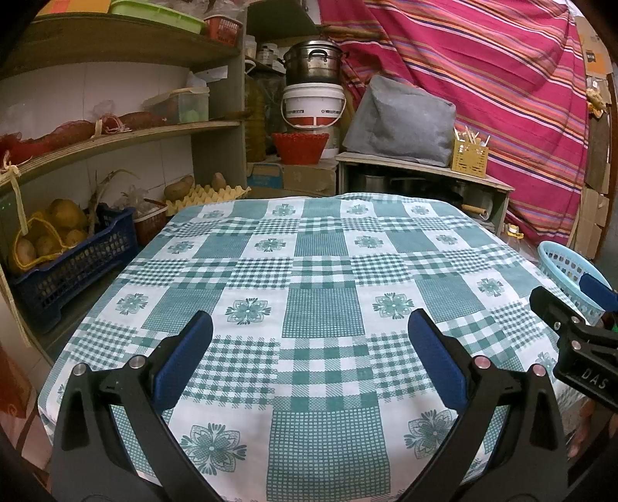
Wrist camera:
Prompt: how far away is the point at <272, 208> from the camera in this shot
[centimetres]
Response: 50.8

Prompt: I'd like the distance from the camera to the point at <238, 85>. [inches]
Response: 28.0

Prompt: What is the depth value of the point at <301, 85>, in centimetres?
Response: 90.4

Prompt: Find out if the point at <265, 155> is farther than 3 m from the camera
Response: no

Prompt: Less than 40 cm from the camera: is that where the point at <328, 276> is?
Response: yes

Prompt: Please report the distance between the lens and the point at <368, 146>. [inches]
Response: 39.9

